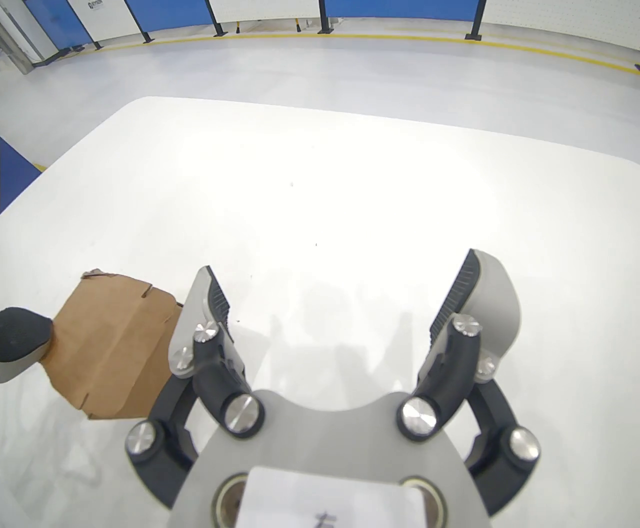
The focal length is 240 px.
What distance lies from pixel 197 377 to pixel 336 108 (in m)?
1.98

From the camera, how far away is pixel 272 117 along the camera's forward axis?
42.4cm

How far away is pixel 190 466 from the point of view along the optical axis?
6.1 cm

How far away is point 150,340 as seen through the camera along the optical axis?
152 millimetres

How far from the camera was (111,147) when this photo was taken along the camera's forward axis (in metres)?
0.43

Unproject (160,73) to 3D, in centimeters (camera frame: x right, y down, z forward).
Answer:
(-188.7, -201.9, 250.8)

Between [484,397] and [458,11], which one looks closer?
[484,397]

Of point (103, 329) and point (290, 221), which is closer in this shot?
point (103, 329)

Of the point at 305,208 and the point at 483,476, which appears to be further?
the point at 305,208

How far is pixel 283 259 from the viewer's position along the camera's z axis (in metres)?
0.26

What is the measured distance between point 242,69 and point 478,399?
119.60 inches

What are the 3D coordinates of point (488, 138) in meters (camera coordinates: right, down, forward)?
(0.231, -0.167, 0.343)

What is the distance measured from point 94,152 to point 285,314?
20.85 inches

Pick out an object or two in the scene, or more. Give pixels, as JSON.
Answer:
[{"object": "carton", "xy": [117, 346]}]

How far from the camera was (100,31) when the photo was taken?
331.1cm

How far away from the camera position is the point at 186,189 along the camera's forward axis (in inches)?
13.45

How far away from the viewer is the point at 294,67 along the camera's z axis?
7.172ft

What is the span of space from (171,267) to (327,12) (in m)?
3.57
